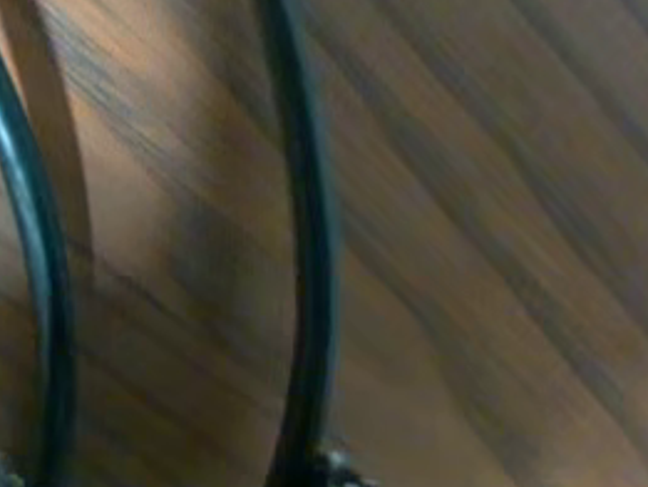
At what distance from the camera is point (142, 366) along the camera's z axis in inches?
4.01

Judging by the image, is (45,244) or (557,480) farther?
(557,480)

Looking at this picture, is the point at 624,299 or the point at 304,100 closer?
the point at 304,100

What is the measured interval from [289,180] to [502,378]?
4.5cm

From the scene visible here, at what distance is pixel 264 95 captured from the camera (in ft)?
0.348

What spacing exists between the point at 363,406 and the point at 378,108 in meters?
0.041

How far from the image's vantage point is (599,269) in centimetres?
13.2

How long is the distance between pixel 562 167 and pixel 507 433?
40 millimetres

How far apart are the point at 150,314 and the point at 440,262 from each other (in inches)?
1.67

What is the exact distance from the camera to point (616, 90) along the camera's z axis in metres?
0.130

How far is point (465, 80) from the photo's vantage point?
119 millimetres

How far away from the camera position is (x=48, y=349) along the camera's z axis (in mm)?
92

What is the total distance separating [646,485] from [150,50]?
0.336ft

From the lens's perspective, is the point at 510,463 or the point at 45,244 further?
the point at 510,463

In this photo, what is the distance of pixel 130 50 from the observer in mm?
98

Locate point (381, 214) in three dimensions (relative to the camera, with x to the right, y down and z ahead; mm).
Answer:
(7, -4, 115)

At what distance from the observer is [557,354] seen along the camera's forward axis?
130mm

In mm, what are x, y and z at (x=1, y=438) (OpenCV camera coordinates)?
(-40, 24, 95)

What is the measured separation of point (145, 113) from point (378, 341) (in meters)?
0.045

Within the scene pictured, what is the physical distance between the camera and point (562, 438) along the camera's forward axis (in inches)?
5.19

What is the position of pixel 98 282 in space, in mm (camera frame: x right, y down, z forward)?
(-28, 5, 98)
